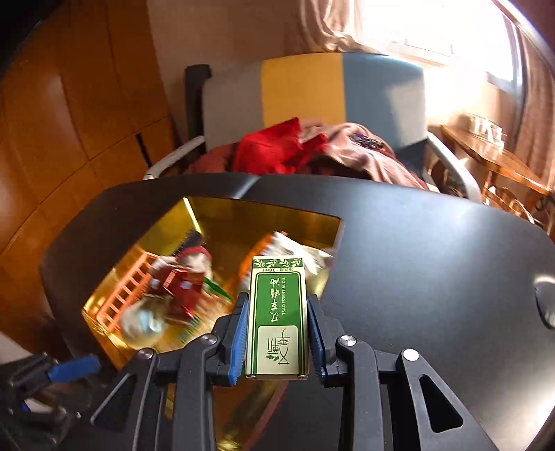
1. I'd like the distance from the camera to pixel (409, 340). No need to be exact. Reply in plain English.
Somewhere near 18 centimeters.
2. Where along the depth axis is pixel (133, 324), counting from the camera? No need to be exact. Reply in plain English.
Pixel (133, 324) sits about 17 centimeters away.
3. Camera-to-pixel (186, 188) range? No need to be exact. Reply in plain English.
Roughly 53 centimeters.
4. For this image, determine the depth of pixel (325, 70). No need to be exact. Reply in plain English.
I'd say 67 centimeters.
